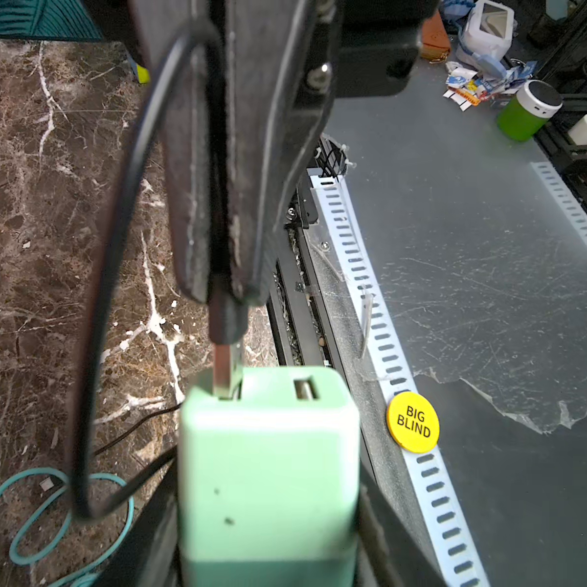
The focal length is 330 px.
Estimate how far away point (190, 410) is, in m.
0.070
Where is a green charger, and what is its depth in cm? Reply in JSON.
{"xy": [267, 472], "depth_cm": 6.9}
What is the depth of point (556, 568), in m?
0.283
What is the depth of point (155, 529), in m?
0.069
